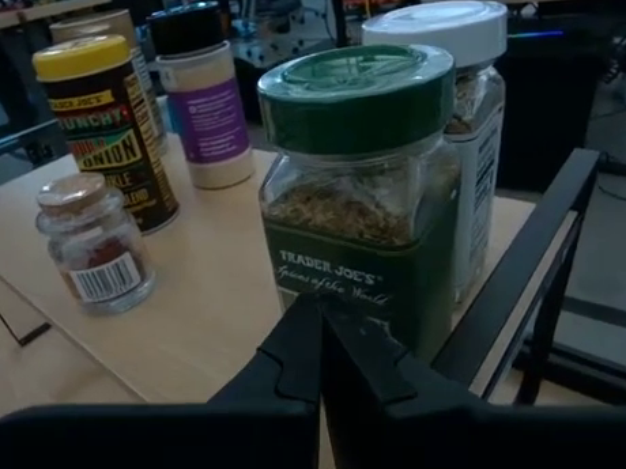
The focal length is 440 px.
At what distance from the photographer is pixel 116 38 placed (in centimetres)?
21.8

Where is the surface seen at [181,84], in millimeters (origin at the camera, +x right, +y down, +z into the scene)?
(-79, -90, 260)

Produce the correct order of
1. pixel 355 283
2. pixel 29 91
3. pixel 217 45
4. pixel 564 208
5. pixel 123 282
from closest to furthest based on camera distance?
pixel 355 283, pixel 564 208, pixel 123 282, pixel 217 45, pixel 29 91

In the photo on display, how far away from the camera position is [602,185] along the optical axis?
6.439 ft

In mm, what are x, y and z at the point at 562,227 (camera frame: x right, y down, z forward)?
(93, -3, 174)

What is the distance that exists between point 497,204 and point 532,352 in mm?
113

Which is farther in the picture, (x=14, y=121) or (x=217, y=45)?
(x=14, y=121)

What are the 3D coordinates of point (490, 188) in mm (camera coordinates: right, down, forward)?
(66, -17, 173)

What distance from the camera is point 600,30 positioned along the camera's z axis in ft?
5.900

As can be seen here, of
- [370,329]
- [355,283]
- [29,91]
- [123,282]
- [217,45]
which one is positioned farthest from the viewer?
[29,91]

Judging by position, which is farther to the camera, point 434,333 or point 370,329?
point 434,333

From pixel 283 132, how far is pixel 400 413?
6.7 cm

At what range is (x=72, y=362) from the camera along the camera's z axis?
14.93 inches

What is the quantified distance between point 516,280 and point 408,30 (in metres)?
0.084

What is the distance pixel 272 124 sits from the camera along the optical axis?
0.338 ft

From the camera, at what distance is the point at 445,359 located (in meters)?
0.122

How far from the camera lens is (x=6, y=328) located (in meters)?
0.425

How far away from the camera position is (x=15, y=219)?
29.8 cm

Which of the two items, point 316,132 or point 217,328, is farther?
point 217,328

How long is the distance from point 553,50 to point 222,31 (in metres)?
1.809

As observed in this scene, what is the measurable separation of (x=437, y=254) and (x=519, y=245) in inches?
2.40

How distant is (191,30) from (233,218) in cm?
11.0

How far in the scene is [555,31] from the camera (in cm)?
185.2
